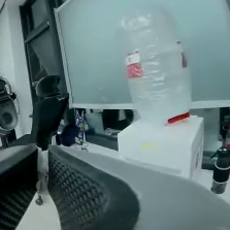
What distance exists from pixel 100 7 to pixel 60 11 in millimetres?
651

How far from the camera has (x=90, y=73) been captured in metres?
1.557

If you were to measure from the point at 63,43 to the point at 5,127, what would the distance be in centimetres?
134.8

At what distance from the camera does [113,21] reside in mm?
1218

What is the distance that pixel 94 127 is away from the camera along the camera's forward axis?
1.844 meters

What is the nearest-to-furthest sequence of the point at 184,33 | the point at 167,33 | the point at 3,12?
the point at 167,33 → the point at 184,33 → the point at 3,12

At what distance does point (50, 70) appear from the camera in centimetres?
206.5

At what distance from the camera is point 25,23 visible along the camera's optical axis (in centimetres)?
207.0

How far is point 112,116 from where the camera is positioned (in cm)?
193.4

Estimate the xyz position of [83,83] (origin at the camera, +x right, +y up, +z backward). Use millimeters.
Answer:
(-329, 326, -1656)

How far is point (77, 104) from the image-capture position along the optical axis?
1.803 m

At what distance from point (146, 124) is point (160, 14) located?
439 millimetres

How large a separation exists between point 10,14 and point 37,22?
0.563 metres

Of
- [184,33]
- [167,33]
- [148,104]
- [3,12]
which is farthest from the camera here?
[3,12]

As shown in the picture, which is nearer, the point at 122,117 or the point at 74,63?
the point at 74,63

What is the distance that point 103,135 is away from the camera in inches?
70.95

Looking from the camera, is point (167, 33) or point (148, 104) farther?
point (148, 104)

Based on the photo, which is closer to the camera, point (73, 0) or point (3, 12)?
point (73, 0)

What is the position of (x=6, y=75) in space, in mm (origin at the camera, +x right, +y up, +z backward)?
(-1969, 670, -2354)

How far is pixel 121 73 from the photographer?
135.9 cm

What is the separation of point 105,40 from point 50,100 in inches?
28.75

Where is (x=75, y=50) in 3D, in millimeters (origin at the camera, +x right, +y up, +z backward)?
(-391, 700, -1579)

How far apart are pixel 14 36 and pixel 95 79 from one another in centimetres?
175.9
